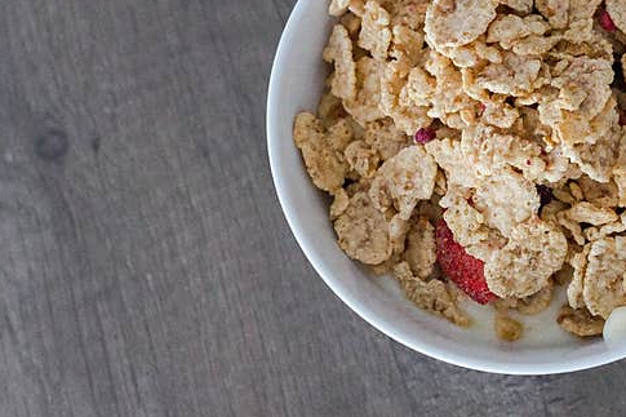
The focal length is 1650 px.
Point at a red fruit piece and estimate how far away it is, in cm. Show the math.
Location: (461, 265)
Opposite edges: (435, 229), (487, 302)
Size in the image = √((487 − 435)² + (302 − 229)²) = 90 px
Actual size ≈ 2.7 cm
Depth = focal length × actual size ÷ size in the image = 1650 × 2.7 ÷ 90 = 49.5 cm
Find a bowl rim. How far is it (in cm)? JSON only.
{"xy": [427, 341], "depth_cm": 48.2}
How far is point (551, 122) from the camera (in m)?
0.458
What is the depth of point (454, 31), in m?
0.467
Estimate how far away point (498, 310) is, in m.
0.499
